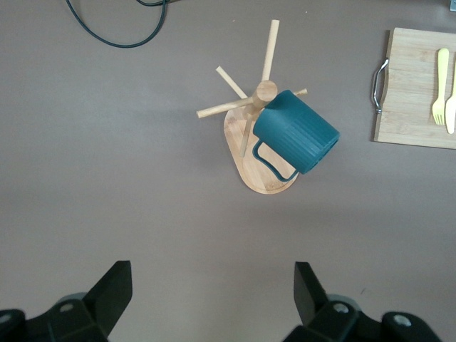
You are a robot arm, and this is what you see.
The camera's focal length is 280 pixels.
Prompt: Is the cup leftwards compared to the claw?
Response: No.

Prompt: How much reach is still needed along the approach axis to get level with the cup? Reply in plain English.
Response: 19.3 centimetres in the pointing direction.

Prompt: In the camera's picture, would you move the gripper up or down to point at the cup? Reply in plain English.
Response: Go up to aim at the cup.

